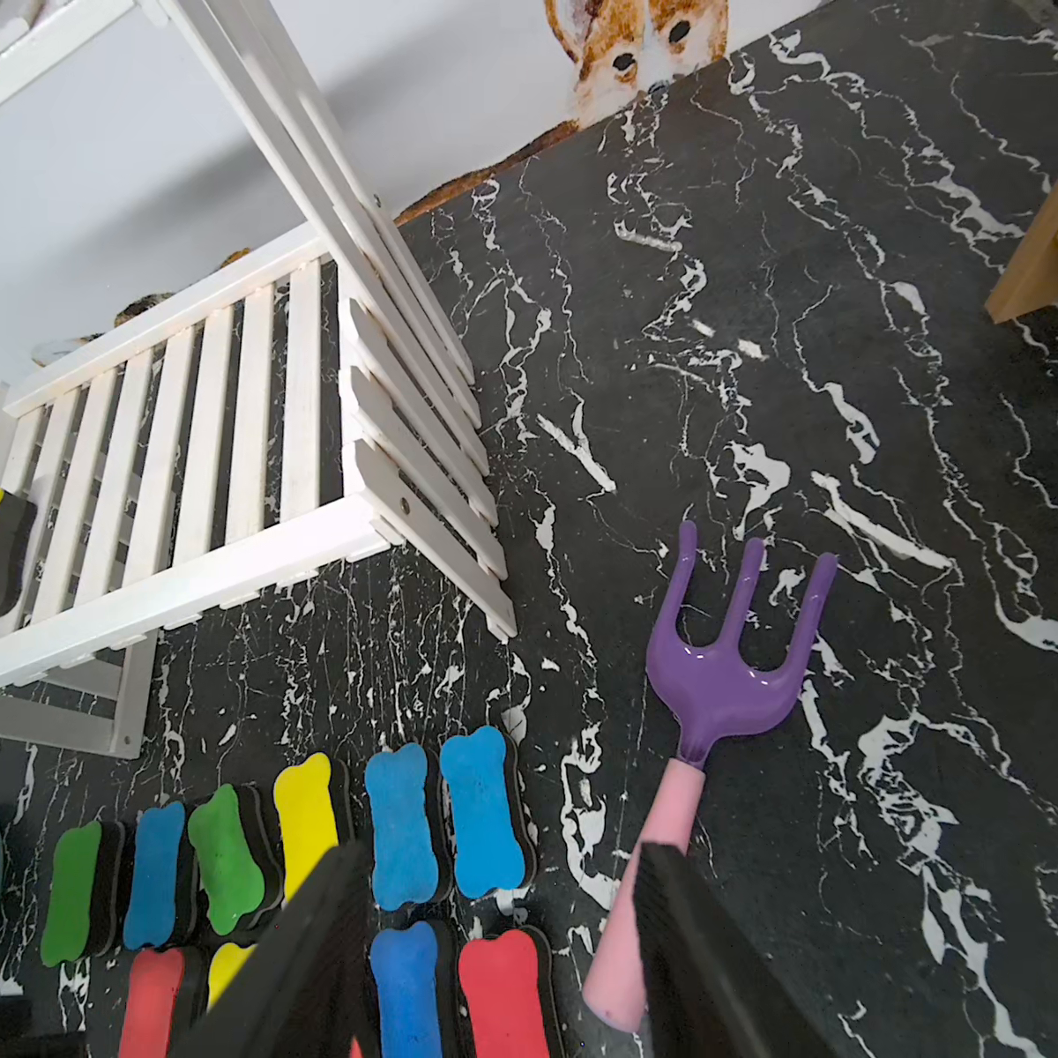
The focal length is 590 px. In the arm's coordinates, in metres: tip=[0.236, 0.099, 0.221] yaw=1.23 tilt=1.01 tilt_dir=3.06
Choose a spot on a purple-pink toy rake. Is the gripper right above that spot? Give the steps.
Purple-pink toy rake: at (725, 699)
Going straight down, the gripper lands at: (683, 877)
Gap right in the image ≈ 0.030 m
Gap up in the image ≈ 0.069 m
Image right, in the arm's axes = (cos(yaw), sin(yaw)) = (cos(1.23), sin(1.23)) = (0.334, 0.942)
Image up, in the arm's axes = (-sin(yaw), cos(yaw)) = (-0.942, 0.334)
Move = gap right × image right + gap up × image up = 0.030 × (0.334, 0.942) + 0.069 × (-0.942, 0.334) = (-0.055, 0.051) m
Target = tip + move = (0.236, 0.099) + (-0.055, 0.051) = (0.181, 0.150) m
Distance to move = √((-0.055)² + 0.051²) = 0.075 m
Lined up (within 0.02 m)? 0.075 ≥ 0.02, so no
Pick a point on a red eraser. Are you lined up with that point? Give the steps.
Red eraser: at (507, 964)
Going straight down, the gripper lands at: (683, 877)
Gap right in the image ≈ -0.077 m
Gap up in the image ≈ -0.033 m
Image right, in the arm's axes = (cos(yaw), sin(yaw)) = (cos(1.23), sin(1.23)) = (0.334, 0.942)
Image up, in the arm's axes = (-sin(yaw), cos(yaw)) = (-0.942, 0.334)
Move = gap right × image right + gap up × image up = -0.077 × (0.334, 0.942) + (-0.033) × (-0.942, 0.334) = (0.005, -0.084) m
Target = tip + move = (0.236, 0.099) + (0.005, -0.084) = (0.241, 0.015) m
Distance to move = √(0.005² + (-0.084)²) = 0.084 m
Lined up (within 0.02 m)? 0.084 ≥ 0.02, so no
